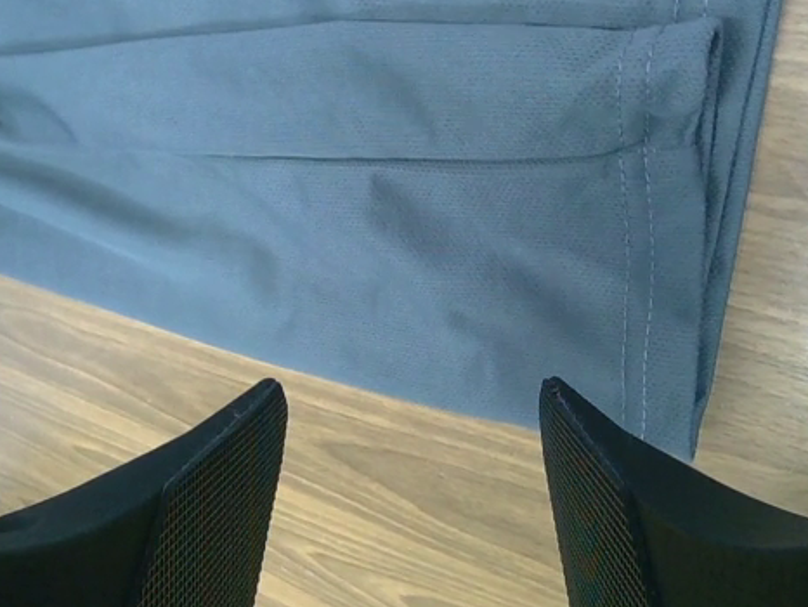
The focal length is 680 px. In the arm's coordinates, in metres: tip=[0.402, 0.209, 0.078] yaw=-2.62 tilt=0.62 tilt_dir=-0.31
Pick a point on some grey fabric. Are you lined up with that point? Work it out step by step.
Grey fabric: pixel (406, 141)
Where the gripper would land, going straight down: (502, 292)
Offset right in the image ≈ -0.029 m
Offset up in the image ≈ 0.042 m
Image right, in the arm's axes = (cos(yaw), sin(yaw)) = (cos(-2.62), sin(-2.62)) = (-0.867, -0.498)
Image up, in the arm's axes = (-sin(yaw), cos(yaw)) = (0.498, -0.867)
Move = offset right × image right + offset up × image up = -0.029 × (-0.867, -0.498) + 0.042 × (0.498, -0.867) = (0.046, -0.022) m
New position = tip + move = (0.402, 0.209) + (0.046, -0.022) = (0.448, 0.187) m
Distance to move = √(0.046² + (-0.022)²) = 0.051 m
Lined up (within 0.02 m)? 0.051 ≥ 0.02, so no
